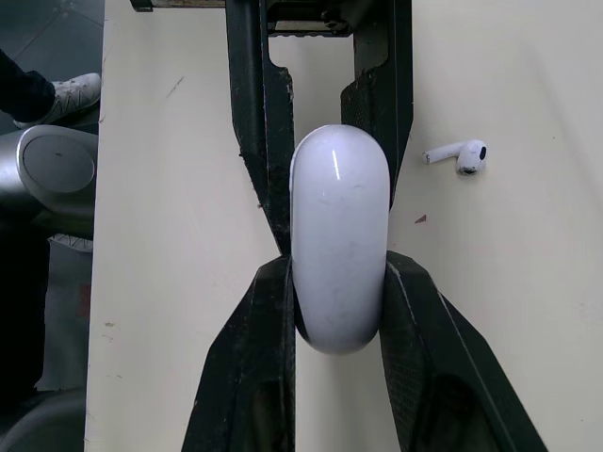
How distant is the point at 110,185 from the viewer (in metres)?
0.194

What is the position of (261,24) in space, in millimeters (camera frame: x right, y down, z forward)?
(-10, -52, 92)

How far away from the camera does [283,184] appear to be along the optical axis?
9.3 cm

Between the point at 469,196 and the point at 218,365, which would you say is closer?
the point at 218,365

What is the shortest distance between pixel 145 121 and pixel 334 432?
7.24 inches

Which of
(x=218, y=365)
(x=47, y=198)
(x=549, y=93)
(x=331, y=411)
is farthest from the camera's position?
(x=47, y=198)

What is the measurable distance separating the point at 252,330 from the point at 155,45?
0.212 m

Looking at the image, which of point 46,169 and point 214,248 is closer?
point 214,248

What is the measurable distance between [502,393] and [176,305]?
5.89 inches

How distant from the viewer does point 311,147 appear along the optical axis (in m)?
0.077

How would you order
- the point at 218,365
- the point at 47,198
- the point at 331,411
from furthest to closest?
the point at 47,198, the point at 331,411, the point at 218,365

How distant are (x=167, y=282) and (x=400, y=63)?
142 mm

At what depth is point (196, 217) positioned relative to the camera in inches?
7.36

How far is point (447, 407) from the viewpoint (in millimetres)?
61

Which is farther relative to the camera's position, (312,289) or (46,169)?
(46,169)

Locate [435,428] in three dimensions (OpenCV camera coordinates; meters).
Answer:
(0.023, 0.035, 0.063)

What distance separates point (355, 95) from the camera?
0.363 ft

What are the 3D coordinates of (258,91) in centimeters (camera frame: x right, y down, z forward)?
(-1.1, -3.4, 9.1)

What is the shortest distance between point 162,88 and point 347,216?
0.588 feet

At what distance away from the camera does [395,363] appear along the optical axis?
73mm

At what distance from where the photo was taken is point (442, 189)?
187 millimetres

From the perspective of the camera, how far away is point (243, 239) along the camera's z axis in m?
0.183

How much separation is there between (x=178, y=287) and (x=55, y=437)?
20.2cm
